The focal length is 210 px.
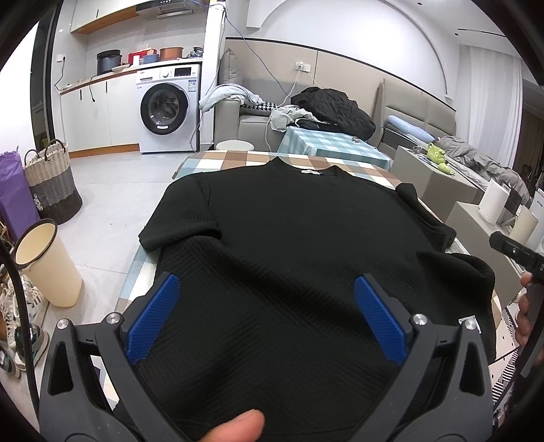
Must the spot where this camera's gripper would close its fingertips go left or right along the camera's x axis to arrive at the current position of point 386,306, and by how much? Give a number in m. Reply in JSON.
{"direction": "right", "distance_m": 0.054}

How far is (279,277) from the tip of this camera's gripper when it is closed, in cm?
11.2

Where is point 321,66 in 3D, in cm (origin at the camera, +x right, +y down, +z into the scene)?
(65.8, -172.5, 194.3)

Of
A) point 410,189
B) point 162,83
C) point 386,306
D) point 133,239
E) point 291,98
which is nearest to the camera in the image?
point 386,306

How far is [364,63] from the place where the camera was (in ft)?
6.17

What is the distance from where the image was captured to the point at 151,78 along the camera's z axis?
137.9cm

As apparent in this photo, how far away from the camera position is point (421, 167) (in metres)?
0.76

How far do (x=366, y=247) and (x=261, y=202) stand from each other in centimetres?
21.4

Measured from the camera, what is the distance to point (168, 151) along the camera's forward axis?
6.143ft

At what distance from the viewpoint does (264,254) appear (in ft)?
0.97

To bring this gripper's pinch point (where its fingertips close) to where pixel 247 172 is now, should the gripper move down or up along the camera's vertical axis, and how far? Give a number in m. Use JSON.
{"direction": "up", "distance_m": 0.141}

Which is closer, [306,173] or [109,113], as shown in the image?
[306,173]

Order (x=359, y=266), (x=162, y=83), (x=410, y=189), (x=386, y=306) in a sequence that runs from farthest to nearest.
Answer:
(x=162, y=83) → (x=410, y=189) → (x=359, y=266) → (x=386, y=306)

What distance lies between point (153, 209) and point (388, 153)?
8.131 feet

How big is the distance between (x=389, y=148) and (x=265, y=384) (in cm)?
267.6

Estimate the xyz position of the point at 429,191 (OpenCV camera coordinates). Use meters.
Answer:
(0.754, -0.106, 0.740)

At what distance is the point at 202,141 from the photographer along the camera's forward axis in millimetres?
1866

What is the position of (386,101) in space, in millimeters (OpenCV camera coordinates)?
(1562, -1465, 2084)

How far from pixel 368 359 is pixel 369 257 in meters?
0.17

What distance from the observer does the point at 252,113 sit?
170.1 cm

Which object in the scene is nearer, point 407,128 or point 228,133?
point 228,133

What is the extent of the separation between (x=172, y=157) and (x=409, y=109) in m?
3.04

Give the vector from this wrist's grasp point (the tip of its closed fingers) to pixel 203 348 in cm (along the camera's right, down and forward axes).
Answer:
(-6.1, 9.7, 4.2)

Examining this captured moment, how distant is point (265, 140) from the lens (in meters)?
1.65

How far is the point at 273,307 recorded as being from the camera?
0.746 feet

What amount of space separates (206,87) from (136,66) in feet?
2.57

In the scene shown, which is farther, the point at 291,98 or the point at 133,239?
the point at 291,98
